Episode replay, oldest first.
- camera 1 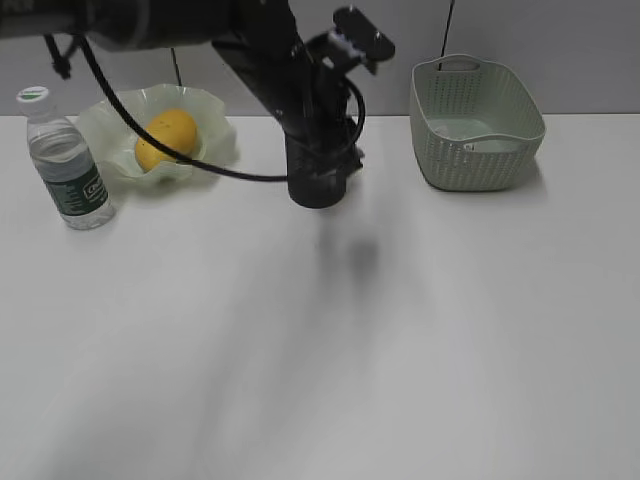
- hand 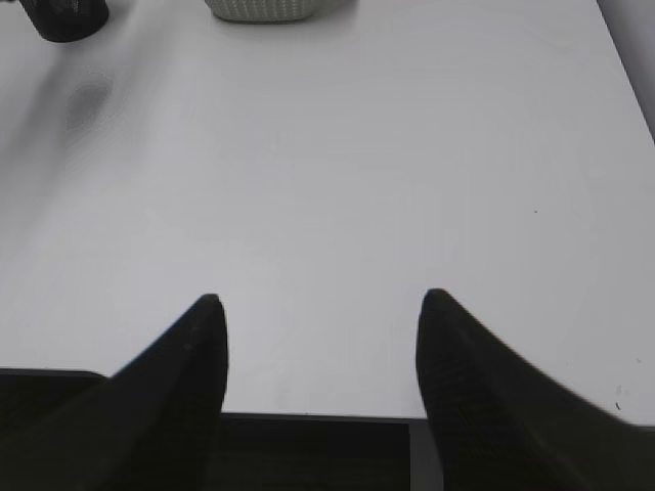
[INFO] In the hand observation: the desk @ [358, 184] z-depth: 414 millimeters
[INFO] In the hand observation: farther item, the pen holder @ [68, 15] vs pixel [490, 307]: the pen holder @ [68, 15]
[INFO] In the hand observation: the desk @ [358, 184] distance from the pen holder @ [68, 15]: 348 millimeters
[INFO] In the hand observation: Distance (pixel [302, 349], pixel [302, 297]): 38 millimeters
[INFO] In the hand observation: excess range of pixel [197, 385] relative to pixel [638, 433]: 29 millimeters
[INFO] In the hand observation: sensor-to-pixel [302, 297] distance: 363 millimeters
